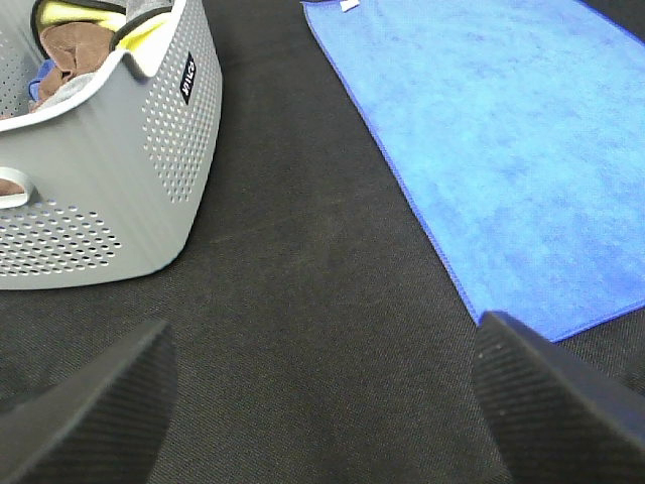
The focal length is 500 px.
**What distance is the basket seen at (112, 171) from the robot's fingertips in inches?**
11.1

